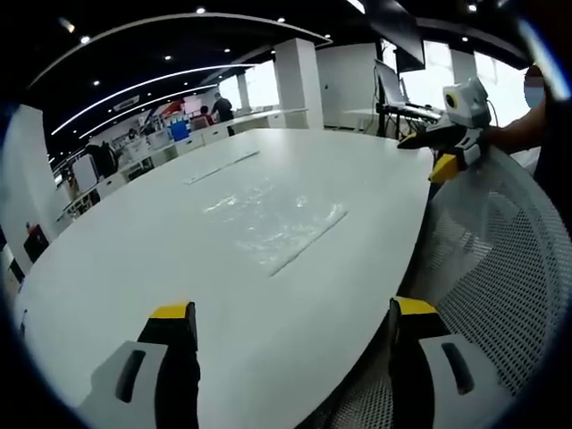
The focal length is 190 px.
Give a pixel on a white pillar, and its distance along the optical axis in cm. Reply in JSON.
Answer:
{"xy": [298, 74], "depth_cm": 363.7}

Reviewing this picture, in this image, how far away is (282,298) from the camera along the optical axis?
19.4cm

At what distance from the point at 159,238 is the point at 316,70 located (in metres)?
5.080

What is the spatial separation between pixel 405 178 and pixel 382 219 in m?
0.199

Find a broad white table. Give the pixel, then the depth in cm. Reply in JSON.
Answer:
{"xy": [134, 268], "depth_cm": 24.5}

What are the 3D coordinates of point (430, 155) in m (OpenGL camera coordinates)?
(0.507, 0.217, -0.526)

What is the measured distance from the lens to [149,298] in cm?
19.6

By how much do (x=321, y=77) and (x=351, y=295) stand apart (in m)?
5.903

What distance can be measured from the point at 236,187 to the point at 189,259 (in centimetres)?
24.1

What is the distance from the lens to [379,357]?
0.129 m

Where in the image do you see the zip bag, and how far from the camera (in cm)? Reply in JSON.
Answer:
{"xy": [273, 221], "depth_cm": 31.7}

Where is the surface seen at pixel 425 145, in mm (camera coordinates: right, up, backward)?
(254, 133, -272)

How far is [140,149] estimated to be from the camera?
5.175ft

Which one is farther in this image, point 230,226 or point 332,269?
point 230,226

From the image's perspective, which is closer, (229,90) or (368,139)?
(368,139)

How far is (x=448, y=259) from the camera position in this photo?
171 mm

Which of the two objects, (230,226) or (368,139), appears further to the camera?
(368,139)

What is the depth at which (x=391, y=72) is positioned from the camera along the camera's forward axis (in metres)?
0.736

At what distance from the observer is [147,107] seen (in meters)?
4.184

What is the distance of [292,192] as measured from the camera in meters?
0.391
